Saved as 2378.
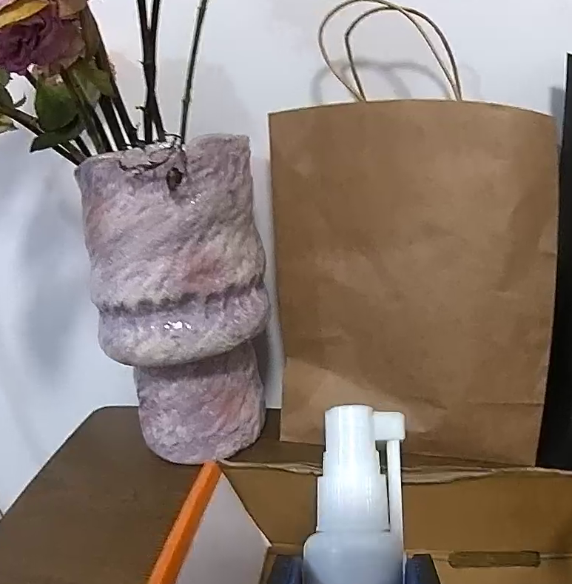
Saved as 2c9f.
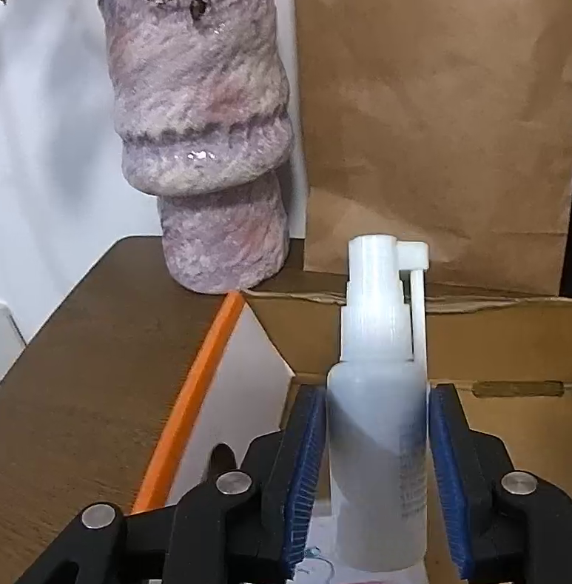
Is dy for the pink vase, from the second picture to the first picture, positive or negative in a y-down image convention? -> positive
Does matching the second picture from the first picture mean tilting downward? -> yes
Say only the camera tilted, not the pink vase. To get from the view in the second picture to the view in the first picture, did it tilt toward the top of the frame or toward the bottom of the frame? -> toward the top of the frame
